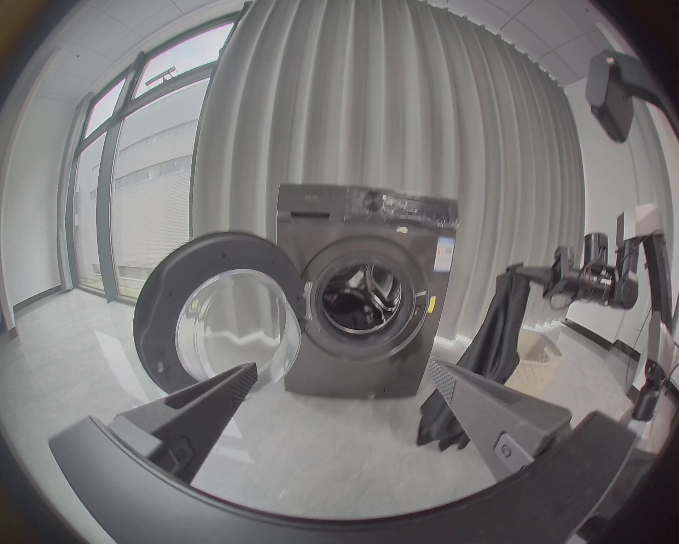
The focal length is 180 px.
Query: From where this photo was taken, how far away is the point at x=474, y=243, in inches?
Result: ~37.9 in
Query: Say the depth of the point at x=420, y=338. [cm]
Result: ~62.8 cm
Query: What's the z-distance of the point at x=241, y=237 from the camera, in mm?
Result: ~367 mm
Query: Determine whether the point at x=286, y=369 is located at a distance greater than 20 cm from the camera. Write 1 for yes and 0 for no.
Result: 1
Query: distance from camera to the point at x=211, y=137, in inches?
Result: ~29.7 in
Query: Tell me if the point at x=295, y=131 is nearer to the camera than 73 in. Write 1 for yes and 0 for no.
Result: 1
